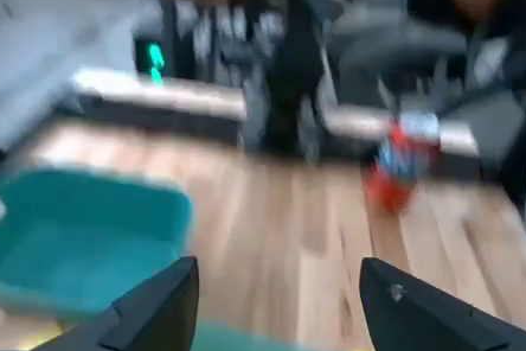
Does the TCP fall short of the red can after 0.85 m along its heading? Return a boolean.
False
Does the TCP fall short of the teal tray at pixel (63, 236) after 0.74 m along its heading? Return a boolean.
False
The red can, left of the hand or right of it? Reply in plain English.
To bring the tool in line with the red can, nudge it right.
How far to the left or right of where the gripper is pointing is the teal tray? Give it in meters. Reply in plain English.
Measured sideways from the fingers, the position of the teal tray is 0.223 m left.
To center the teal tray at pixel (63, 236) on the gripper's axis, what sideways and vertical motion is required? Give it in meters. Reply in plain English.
In the tool frame, pointing the fingers straight at the teal tray at pixel (63, 236) calls for a shift of 0.223 m left and 0.121 m down.
